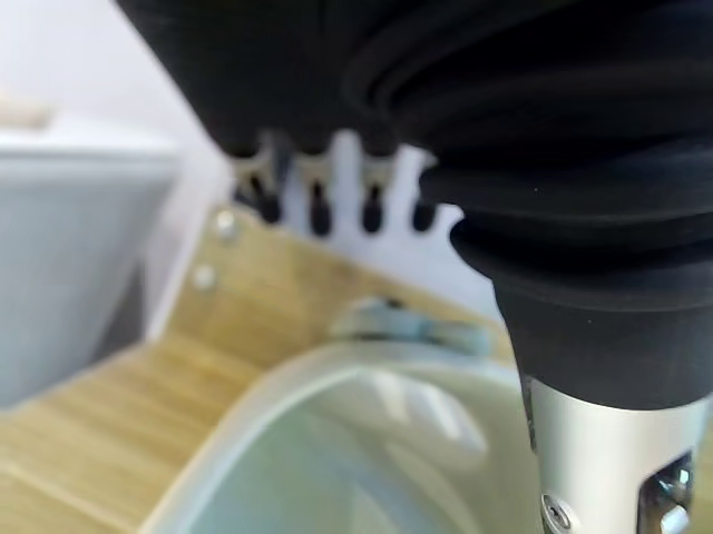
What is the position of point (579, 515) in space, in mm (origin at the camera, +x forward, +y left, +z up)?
(101, -62, -66)

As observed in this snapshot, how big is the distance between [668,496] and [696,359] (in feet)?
0.147

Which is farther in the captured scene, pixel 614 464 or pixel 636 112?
pixel 614 464

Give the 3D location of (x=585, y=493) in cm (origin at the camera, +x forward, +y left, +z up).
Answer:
(9.6, -6.1, -5.7)

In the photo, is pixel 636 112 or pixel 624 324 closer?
pixel 636 112

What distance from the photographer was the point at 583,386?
0.085m

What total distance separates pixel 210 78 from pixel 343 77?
0.107 ft

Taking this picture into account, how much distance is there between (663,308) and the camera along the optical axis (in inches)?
2.41

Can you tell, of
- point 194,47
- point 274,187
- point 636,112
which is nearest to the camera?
point 636,112

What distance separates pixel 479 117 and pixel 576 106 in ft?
0.048

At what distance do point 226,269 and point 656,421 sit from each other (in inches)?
9.80

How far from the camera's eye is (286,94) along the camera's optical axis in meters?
0.082

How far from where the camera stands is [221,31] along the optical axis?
2.66 inches

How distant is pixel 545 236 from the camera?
69mm

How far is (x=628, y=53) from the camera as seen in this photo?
46 millimetres

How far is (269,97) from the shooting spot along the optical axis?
0.279ft

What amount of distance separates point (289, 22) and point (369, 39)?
0.015 metres

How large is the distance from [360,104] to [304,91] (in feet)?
0.050

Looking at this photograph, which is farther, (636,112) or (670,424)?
(670,424)

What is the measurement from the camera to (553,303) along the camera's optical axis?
7.7 cm

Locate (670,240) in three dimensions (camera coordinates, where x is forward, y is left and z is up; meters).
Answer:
(0.061, -0.053, 0.008)

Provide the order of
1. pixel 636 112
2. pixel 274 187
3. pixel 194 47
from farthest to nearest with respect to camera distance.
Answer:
pixel 274 187, pixel 194 47, pixel 636 112

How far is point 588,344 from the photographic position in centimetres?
7.9
